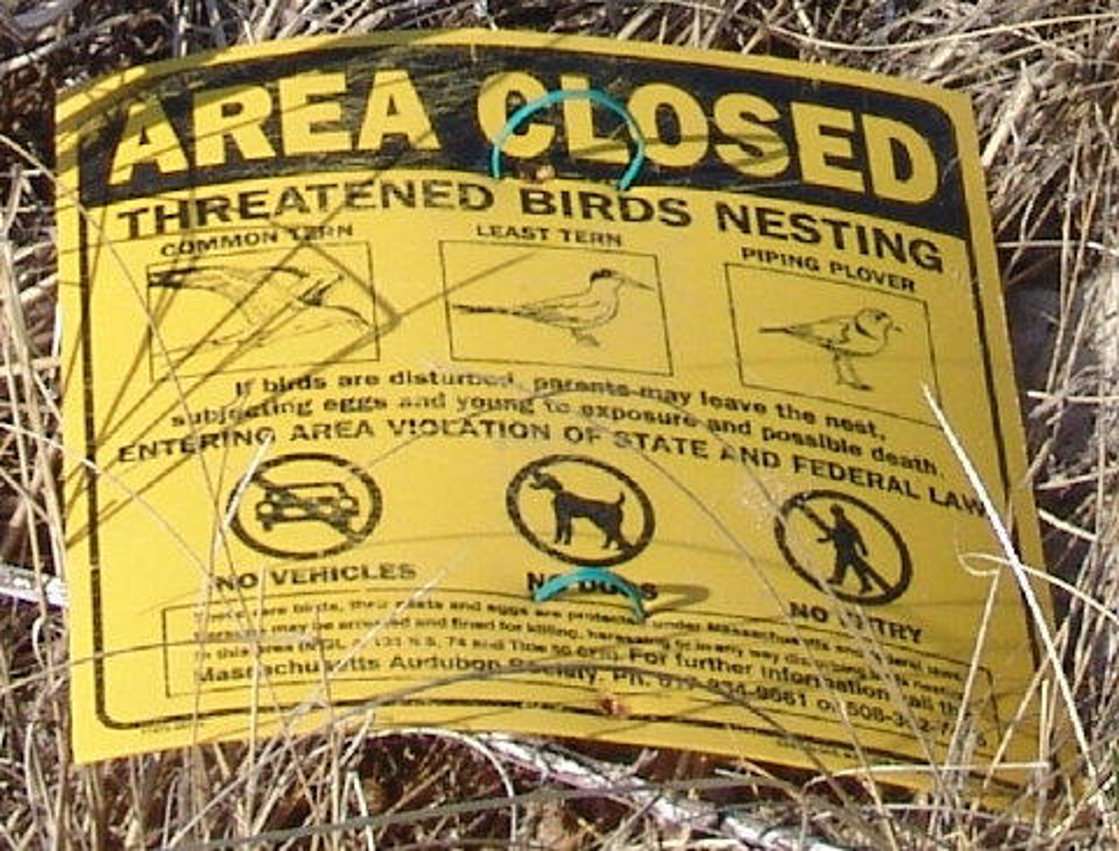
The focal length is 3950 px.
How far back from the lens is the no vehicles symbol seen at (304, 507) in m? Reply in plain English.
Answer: That's 1.37 metres.
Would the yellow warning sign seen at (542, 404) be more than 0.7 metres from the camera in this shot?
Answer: Yes.
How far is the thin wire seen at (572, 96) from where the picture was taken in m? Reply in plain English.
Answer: Looks like 1.48 metres.
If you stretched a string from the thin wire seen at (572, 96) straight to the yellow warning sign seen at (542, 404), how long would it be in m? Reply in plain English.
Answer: I'd say 0.14 metres.
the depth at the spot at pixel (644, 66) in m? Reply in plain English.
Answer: The camera is 1.49 metres from the spot at pixel (644, 66).
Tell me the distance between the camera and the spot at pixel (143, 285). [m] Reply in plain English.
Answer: Looks like 1.41 metres.
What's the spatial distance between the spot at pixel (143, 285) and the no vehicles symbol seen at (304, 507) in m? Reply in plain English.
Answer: I get 0.11 metres.
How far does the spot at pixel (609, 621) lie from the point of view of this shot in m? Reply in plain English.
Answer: 1.36 metres or so.
